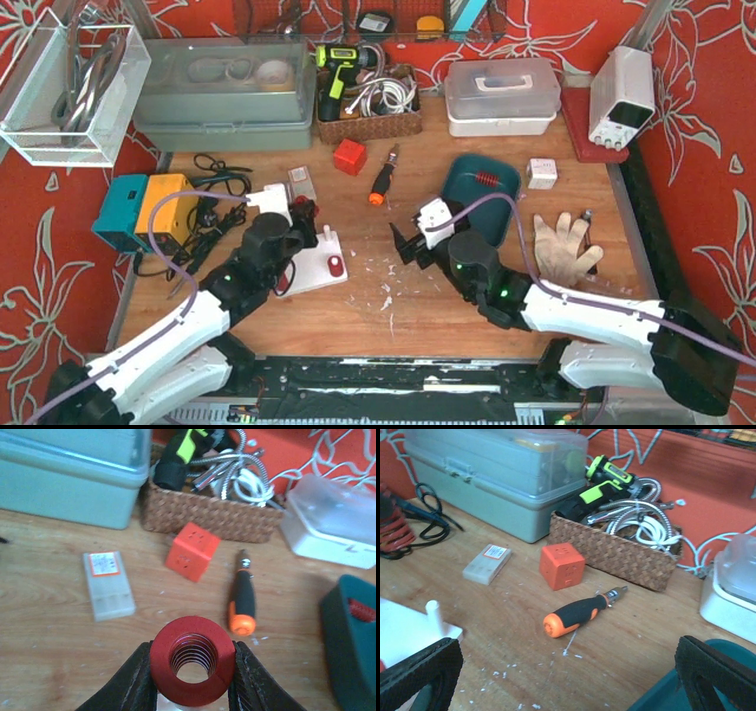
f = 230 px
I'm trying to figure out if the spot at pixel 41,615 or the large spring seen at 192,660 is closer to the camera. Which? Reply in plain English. The large spring seen at 192,660, by the look of it.
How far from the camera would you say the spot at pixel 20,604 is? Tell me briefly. About 25.5 cm from the camera.
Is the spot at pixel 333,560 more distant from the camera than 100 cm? No
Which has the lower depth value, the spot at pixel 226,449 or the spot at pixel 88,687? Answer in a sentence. It's the spot at pixel 88,687.
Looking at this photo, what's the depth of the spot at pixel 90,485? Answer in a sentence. I'd estimate 29.9 cm.
